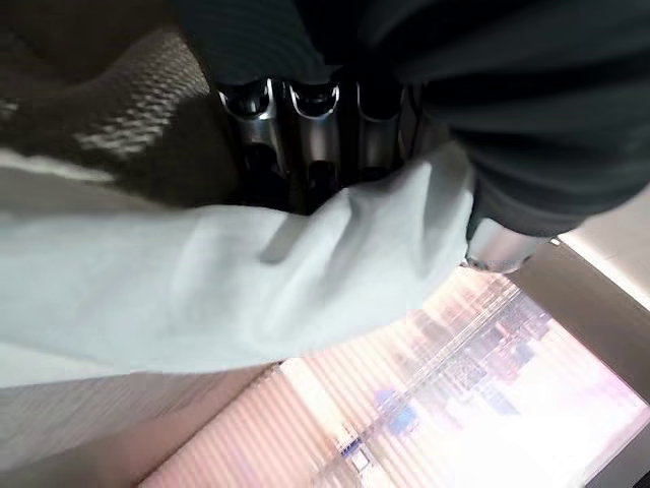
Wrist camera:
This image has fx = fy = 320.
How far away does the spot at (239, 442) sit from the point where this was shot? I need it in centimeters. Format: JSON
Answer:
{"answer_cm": 139.4}
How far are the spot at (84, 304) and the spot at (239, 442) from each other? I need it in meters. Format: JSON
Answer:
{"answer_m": 1.570}
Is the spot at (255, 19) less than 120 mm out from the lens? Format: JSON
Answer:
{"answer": true}
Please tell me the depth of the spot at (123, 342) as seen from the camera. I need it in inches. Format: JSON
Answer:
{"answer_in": 3.1}
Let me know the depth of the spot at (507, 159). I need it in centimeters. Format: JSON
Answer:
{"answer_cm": 6.8}
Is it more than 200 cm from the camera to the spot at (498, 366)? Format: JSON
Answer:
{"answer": false}
